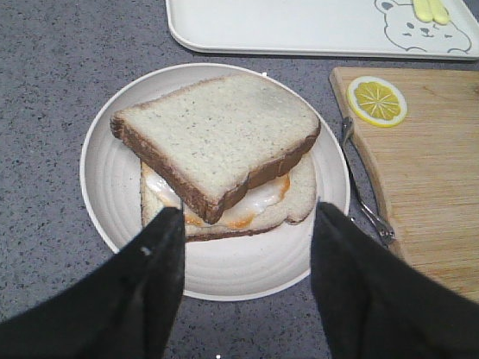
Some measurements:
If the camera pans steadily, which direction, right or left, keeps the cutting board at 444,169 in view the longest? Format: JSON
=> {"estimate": "right"}
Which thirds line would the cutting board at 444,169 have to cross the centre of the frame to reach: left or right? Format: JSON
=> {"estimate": "left"}
